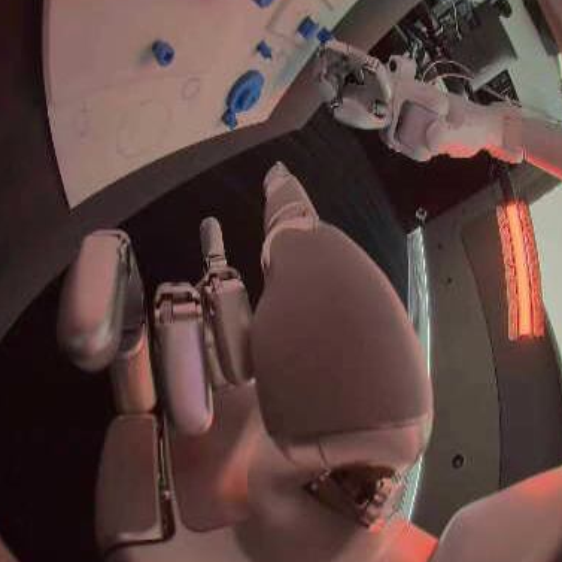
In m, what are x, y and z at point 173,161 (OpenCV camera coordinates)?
(-0.155, -0.139, 0.248)

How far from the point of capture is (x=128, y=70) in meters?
0.082

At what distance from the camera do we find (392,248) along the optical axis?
2101 mm

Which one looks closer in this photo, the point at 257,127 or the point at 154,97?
the point at 154,97

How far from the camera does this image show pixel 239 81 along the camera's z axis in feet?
0.657

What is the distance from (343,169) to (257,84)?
1.716m

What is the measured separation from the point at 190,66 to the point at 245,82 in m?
0.095

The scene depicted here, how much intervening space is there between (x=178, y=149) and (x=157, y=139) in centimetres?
5.0

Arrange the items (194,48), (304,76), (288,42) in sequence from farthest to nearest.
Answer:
(304,76), (288,42), (194,48)

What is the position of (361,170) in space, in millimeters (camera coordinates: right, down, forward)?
(897, -950, 1996)

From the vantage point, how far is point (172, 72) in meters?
0.118

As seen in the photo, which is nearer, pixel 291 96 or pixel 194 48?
pixel 194 48

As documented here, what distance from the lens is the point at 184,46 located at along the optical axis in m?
0.104

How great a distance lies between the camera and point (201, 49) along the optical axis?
0.121 metres

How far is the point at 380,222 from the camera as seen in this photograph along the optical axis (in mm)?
2016

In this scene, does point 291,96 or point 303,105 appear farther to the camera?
point 303,105

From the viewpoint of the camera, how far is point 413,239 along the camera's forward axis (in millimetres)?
2509

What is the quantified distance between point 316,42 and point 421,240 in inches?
112.47

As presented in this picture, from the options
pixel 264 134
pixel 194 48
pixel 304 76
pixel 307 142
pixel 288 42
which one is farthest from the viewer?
pixel 307 142

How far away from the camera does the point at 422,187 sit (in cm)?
224.8

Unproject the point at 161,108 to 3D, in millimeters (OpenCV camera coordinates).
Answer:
(-112, -131, 142)

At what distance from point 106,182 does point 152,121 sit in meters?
0.073

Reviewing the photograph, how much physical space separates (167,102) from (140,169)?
0.091m
